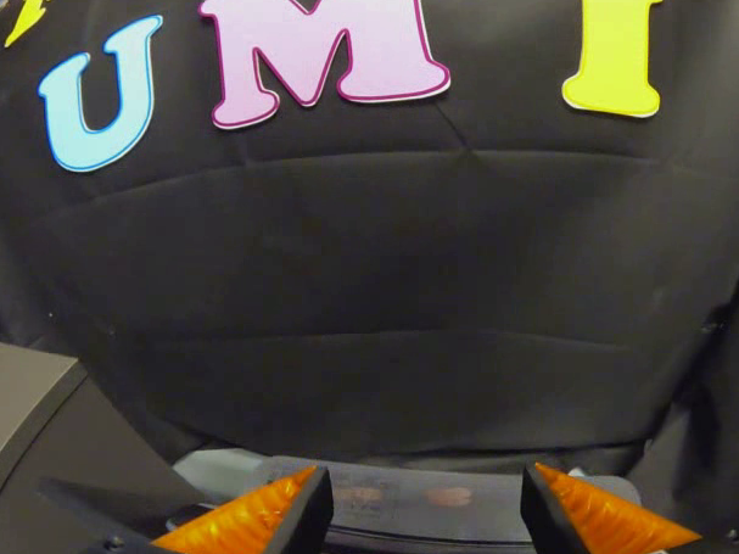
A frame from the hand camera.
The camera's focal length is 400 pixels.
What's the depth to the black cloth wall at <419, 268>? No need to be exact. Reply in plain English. I'd say 25 inches.
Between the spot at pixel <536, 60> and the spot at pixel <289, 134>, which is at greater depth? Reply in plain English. The spot at pixel <289, 134>, it's more distant.
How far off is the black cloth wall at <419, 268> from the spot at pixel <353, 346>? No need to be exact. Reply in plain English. ~8 inches
